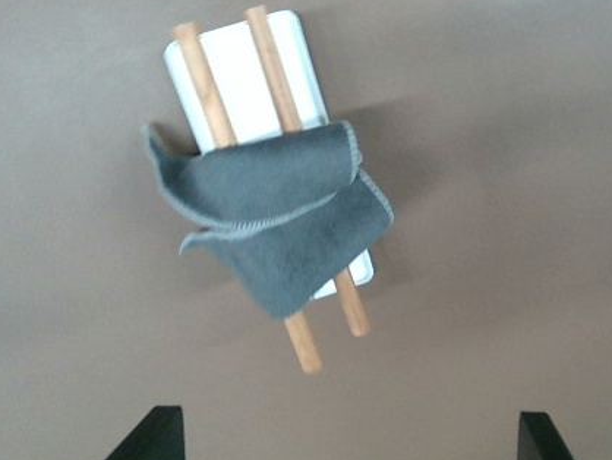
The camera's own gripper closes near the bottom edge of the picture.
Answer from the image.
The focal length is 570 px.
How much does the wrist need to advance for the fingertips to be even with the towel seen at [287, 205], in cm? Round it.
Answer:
21
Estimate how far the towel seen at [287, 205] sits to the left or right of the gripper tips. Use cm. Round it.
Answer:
left 5
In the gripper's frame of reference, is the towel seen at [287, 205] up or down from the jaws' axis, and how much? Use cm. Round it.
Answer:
up 6
